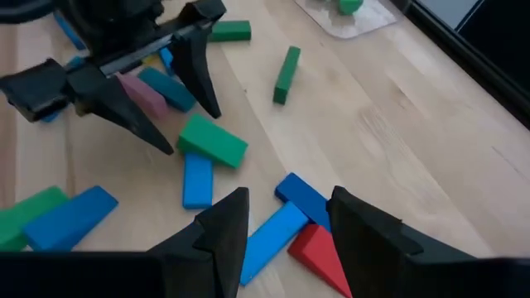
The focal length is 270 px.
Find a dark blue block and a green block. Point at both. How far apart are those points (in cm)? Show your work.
Dark blue block: pixel (295, 191), depth ~ 24.3 cm
Green block: pixel (204, 140), depth ~ 24.6 cm
Gap in the image plane ~ 9.4 cm
Depth gap = 24.6 - 24.3 = 0.3 cm
Distance = sqrt(gap in the image plane**2 + depth gap**2) = sqrt(9.4**2 + 0.3**2) = 9.4 cm
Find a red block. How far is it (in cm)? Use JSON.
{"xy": [311, 249], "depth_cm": 20.9}
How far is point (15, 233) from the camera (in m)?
0.203
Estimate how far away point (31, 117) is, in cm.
17.0
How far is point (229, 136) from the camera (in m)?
0.260
